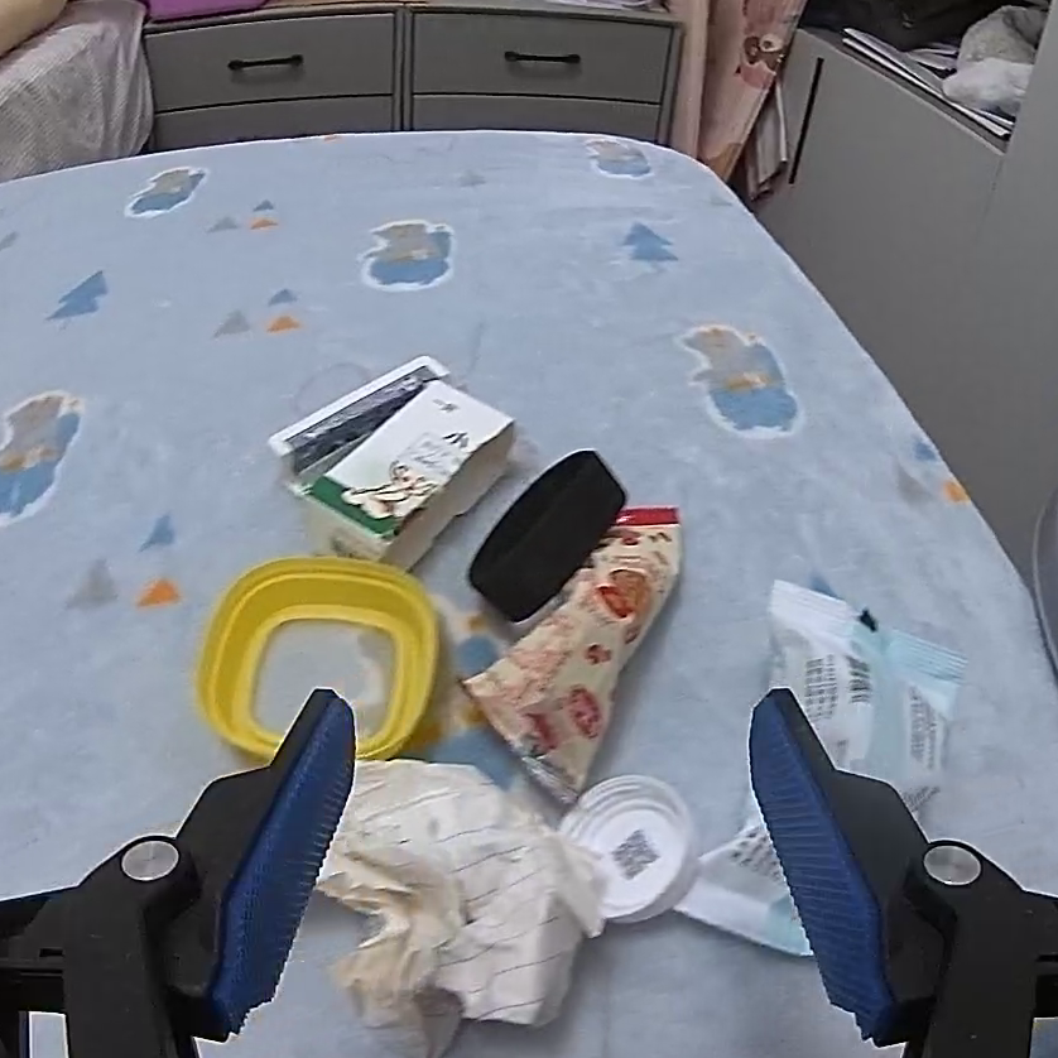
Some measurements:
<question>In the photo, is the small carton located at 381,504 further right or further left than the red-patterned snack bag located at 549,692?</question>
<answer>left</answer>
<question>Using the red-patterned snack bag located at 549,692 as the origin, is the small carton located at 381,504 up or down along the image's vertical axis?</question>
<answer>up</answer>
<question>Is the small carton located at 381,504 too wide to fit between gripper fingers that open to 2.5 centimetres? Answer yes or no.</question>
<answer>Yes</answer>
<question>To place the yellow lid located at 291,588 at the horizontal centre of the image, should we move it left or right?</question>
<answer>right</answer>
